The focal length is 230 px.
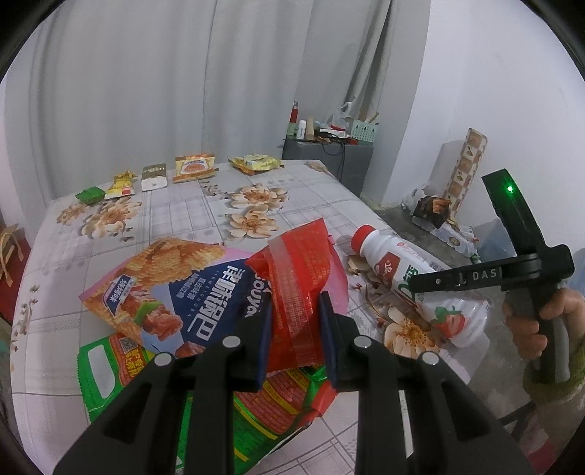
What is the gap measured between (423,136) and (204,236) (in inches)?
60.44

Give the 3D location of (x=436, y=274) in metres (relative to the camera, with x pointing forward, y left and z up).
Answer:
(0.170, -0.127, -0.025)

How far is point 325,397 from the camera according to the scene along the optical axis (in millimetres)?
129

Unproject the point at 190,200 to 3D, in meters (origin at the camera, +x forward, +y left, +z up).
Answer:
(0.351, 0.174, 0.078)

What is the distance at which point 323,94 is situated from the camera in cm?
112.0

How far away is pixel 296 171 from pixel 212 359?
477 mm

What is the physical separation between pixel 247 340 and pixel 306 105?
53.04 inches

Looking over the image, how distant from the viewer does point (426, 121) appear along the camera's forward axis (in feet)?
3.66

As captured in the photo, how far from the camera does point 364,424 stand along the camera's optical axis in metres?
0.04

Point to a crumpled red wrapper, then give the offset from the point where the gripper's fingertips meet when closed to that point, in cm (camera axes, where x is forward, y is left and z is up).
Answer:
(303,270), offset (-1.0, -0.6, 2.2)

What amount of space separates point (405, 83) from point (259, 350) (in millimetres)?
1524

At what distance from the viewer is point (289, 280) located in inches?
4.61

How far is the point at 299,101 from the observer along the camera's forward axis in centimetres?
108.2

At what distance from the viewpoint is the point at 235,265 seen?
207 millimetres

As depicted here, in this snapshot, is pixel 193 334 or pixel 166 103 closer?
pixel 193 334

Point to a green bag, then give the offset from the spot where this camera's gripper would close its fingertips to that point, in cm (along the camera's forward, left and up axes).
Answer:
(117, 365), offset (-0.9, 14.2, -6.2)

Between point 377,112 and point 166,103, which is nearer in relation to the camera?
point 166,103

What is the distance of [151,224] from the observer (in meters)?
0.29

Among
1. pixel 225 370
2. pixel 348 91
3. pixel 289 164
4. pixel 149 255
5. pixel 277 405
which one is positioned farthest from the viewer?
pixel 348 91
